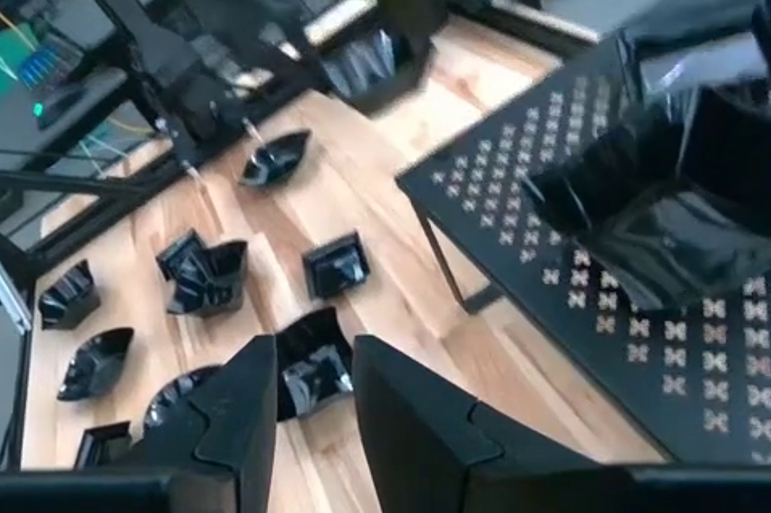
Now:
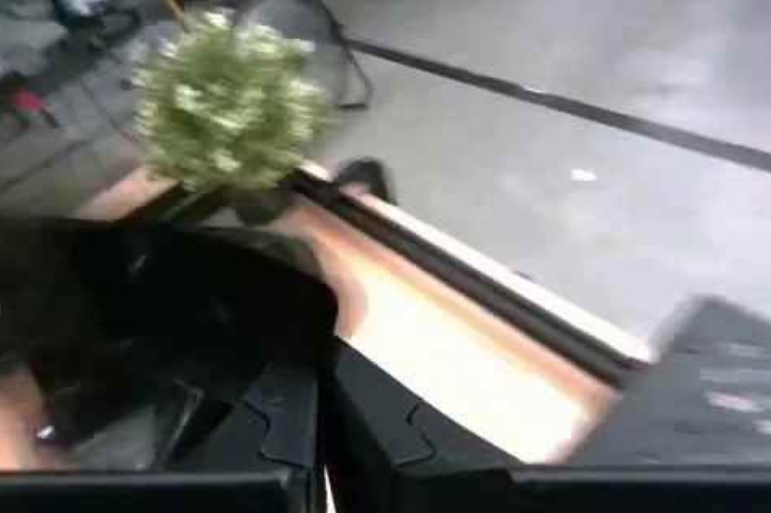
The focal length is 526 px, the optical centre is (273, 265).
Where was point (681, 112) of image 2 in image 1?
out of view
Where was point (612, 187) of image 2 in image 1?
out of view
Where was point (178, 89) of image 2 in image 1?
out of view
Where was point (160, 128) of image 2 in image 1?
out of view
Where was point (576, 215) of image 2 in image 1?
out of view
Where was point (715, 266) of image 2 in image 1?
out of view
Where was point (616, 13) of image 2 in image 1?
out of view
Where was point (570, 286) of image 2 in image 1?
out of view
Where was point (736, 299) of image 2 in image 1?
out of view
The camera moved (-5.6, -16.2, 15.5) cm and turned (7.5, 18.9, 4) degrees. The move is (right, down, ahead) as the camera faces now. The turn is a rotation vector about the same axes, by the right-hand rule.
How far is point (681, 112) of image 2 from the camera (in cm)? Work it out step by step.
Same point in image 1: out of view, so can't triangulate
Depth ≈ 162.8 cm
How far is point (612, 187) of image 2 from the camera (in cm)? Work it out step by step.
Same point in image 1: out of view, so can't triangulate
Depth ≈ 150.7 cm
